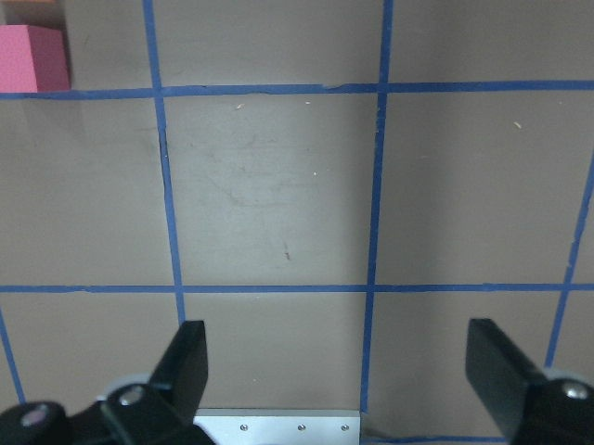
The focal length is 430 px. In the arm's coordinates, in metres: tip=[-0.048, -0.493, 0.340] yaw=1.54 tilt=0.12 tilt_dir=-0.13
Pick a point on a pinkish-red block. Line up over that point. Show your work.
Pinkish-red block: pixel (33, 58)
Spot straight below the gripper: (325, 158)
Error right in the picture ≈ -0.270 m
Error up in the picture ≈ 0.107 m
Picture right, in the arm's axes = (cos(yaw), sin(yaw)) = (cos(1.54), sin(1.54)) = (0.031, 1.000)
Picture up, in the arm's axes = (-sin(yaw), cos(yaw)) = (-1.000, 0.031)
Move = error right · picture right + error up · picture up = -0.270 · (0.031, 1.000) + 0.107 · (-1.000, 0.031) = (-0.115, -0.267) m
Target = tip + move = (-0.048, -0.493) + (-0.115, -0.267) = (-0.163, -0.760) m
Distance to move = √((-0.115)² + (-0.267)²) = 0.291 m
Lined up already (within 0.02 m)? 0.291 ≥ 0.02, so no
